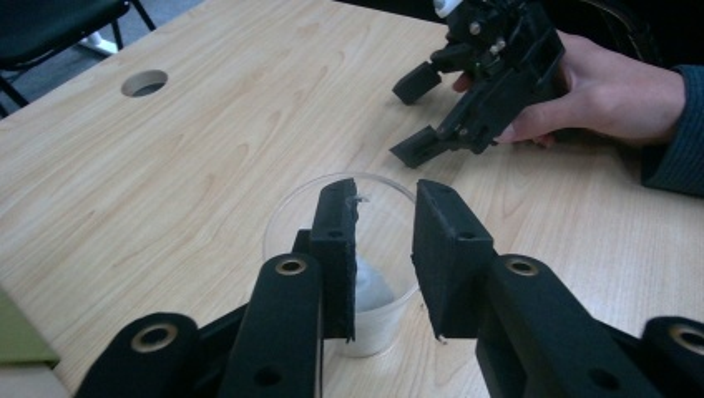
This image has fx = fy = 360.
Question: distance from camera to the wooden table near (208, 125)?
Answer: 13.5 inches

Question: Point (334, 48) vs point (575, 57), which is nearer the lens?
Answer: point (575, 57)

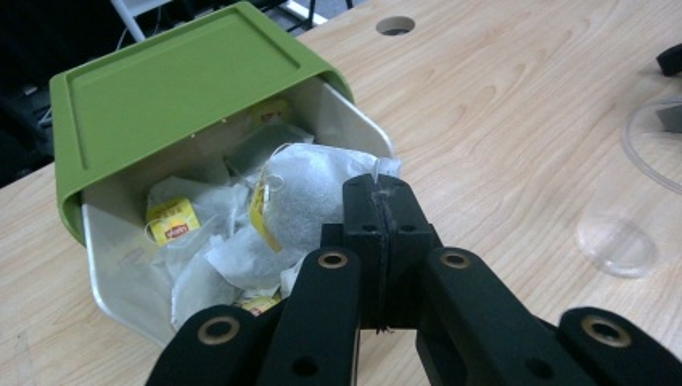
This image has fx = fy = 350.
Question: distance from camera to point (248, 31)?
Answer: 8.8 inches

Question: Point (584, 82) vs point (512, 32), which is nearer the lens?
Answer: point (584, 82)

